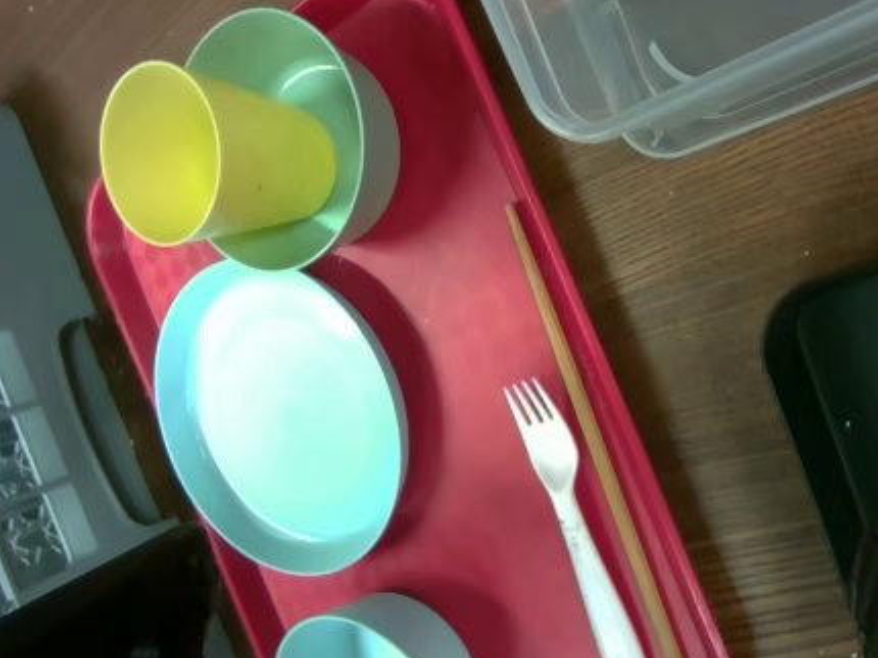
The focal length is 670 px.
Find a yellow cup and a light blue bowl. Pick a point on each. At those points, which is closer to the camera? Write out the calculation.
Yellow cup: pixel (219, 156), depth ~ 26.3 cm
Light blue bowl: pixel (346, 642), depth ~ 37.5 cm
Depths: 26.3 < 37.5
Closer to the camera: yellow cup
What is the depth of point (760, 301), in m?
0.271
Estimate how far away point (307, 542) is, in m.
0.389
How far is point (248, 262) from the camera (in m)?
0.320
